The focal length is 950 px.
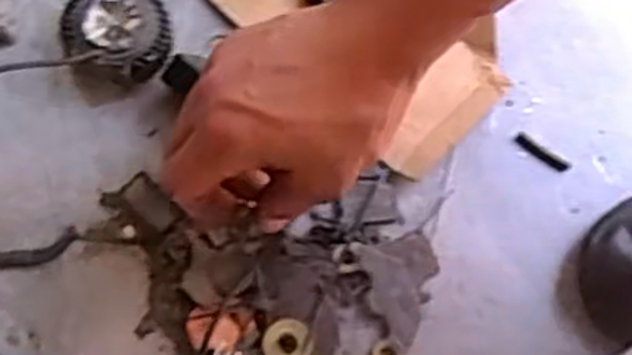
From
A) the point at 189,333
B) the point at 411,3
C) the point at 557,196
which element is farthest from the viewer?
the point at 557,196

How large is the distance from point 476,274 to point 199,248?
162 mm

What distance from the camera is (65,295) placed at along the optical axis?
540mm

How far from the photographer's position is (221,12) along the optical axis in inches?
23.80

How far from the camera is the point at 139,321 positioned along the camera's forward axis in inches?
21.25

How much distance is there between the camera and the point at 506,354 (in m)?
0.561

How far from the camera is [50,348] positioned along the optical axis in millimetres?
528

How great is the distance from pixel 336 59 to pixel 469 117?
0.171 m

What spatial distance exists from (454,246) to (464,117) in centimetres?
8.0

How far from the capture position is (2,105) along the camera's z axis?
0.567 meters

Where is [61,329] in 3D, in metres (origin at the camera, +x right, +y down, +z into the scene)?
(-0.145, 0.086, 0.532)

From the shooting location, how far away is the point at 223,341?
53.3cm

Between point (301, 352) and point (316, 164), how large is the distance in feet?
0.427

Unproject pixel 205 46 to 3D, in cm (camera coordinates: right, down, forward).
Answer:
(-7.0, -8.3, 59.7)

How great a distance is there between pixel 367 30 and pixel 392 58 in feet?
0.056

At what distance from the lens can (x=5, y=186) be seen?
0.554 m

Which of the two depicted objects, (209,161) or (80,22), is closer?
(209,161)

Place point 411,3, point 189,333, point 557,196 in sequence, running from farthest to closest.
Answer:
point 557,196 > point 189,333 > point 411,3

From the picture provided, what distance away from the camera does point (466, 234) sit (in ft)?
1.896

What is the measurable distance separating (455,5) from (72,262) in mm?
270

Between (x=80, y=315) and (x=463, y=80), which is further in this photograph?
(x=463, y=80)

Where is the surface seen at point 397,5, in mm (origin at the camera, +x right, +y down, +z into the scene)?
(36, -77, 423)

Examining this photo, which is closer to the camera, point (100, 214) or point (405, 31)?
point (405, 31)
